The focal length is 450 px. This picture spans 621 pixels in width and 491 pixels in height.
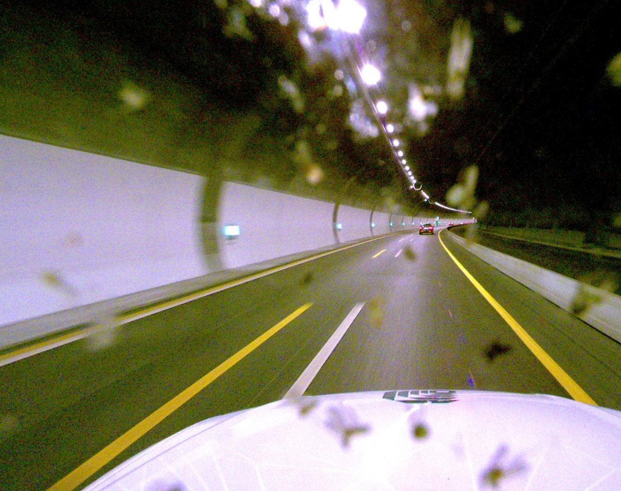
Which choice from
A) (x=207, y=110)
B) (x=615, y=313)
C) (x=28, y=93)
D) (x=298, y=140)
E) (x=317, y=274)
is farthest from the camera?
(x=298, y=140)

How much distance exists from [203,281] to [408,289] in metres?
5.68

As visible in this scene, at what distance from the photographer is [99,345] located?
658cm

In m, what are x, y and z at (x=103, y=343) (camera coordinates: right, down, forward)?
(-2.59, 1.24, 6.75)

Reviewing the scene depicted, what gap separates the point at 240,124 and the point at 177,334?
9361 mm

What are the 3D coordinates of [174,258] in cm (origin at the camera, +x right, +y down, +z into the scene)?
(-353, 30, 1355)

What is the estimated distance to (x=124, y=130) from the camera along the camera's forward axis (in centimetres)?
1077

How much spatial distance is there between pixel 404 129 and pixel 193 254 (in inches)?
752

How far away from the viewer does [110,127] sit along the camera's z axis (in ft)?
33.9

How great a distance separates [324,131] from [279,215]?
452 centimetres

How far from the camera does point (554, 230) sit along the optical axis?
100ft

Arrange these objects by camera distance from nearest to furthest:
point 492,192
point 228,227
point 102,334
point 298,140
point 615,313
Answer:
point 615,313 < point 102,334 < point 228,227 < point 298,140 < point 492,192

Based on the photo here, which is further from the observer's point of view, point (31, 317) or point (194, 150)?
point (194, 150)

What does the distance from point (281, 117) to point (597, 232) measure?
63.3 feet

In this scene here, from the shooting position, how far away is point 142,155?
11.7 m

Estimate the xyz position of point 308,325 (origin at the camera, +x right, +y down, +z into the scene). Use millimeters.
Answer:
(29, 1169, 6971)

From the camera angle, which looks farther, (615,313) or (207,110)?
(207,110)

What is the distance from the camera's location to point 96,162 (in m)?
10.4

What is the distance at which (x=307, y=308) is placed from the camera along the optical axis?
27.6 ft

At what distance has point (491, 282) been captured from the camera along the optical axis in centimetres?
1052

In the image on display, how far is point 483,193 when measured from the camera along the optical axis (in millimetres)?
62909

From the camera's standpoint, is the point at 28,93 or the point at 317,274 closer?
the point at 28,93

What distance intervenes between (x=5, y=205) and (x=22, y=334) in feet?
8.27
